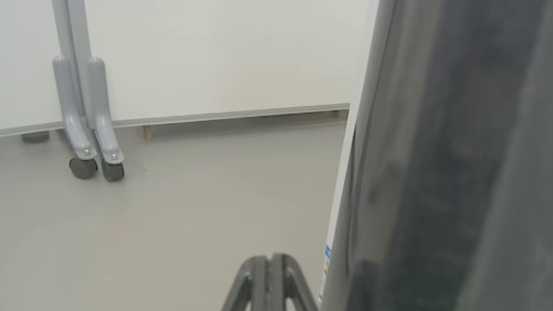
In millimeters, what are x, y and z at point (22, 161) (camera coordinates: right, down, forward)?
(-640, 16, 1157)

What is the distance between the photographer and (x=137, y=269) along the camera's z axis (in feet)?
2.704

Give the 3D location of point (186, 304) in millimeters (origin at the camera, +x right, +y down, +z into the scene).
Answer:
(-152, 253, 756)

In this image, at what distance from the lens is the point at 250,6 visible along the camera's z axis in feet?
4.099

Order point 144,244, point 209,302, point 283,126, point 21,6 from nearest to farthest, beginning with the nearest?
point 209,302 < point 144,244 < point 21,6 < point 283,126

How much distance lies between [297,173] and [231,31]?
41.4 centimetres

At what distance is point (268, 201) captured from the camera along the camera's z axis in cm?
111.5

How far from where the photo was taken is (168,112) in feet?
4.216

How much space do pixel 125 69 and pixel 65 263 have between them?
55.9 centimetres

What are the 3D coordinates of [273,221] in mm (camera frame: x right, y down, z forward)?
(-8, 150, 1037)

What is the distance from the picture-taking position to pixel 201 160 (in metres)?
1.277

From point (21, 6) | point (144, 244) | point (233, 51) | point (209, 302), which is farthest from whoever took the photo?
point (233, 51)

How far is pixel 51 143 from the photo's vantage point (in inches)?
49.67

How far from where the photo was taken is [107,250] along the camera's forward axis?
0.867 m

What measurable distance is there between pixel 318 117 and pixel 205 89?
535mm

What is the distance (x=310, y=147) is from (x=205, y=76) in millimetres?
389

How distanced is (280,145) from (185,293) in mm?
729

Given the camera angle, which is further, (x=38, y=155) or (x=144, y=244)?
(x=38, y=155)

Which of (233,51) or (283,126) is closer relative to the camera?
(233,51)

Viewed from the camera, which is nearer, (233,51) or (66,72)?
(66,72)

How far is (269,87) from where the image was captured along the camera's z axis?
1.376 metres

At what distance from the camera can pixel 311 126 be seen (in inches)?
64.20

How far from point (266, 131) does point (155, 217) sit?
0.620 meters
